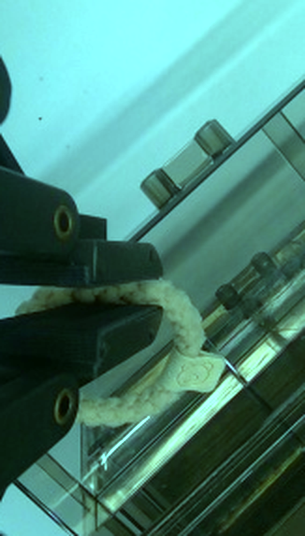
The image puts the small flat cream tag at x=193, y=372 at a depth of 4 inches.
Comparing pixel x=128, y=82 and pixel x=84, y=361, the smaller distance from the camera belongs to pixel x=84, y=361.
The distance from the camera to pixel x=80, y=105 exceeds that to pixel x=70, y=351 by 5 inches.
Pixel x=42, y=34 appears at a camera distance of 8 inches.
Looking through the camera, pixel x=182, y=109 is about 8 inches away.
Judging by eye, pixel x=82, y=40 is 8 inches from the camera.
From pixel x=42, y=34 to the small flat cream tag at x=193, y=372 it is 7 inches.
